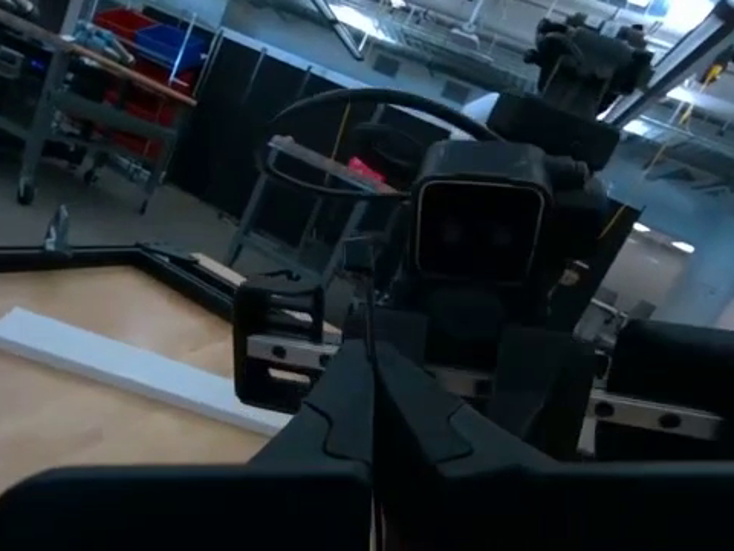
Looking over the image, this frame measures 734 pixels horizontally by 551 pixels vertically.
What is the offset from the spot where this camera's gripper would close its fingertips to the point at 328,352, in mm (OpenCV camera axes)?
(-18, 12, 93)

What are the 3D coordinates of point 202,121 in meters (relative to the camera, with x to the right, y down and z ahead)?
(-1.467, -1.367, 4.305)

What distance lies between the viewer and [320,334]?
21.0 cm

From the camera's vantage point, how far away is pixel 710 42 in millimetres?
2605

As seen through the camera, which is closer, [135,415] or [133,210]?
[135,415]

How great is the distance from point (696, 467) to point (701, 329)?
0.587 ft

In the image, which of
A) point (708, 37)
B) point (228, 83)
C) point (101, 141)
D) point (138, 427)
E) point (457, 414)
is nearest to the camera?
point (457, 414)

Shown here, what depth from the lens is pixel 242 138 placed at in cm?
426.5

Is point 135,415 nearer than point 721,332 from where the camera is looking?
No

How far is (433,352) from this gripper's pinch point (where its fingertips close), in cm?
8.6

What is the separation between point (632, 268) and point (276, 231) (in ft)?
10.04

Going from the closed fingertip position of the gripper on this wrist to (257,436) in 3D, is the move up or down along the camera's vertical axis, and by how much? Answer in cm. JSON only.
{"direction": "down", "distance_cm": 10.0}

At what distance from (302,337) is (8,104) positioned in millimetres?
3737

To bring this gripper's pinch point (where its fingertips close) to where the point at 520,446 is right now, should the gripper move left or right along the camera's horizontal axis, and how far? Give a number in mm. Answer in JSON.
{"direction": "right", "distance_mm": 18}

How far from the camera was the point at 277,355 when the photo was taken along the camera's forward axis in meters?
0.21

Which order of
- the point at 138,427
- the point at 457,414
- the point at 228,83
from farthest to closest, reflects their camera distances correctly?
the point at 228,83 → the point at 138,427 → the point at 457,414

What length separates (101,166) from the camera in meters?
3.71

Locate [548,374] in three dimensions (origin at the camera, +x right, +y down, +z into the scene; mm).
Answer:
(59, 33, 167)

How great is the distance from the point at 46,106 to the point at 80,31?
3.125ft

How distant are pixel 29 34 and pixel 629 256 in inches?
185.37

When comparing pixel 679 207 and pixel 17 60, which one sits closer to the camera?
pixel 17 60

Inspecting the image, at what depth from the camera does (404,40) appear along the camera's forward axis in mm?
4512

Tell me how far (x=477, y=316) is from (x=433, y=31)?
466.7cm

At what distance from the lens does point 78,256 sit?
0.48 metres

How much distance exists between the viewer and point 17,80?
2.98 meters

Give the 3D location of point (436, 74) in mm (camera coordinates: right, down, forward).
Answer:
(624, -1831, 4575)

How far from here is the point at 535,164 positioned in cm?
18.9
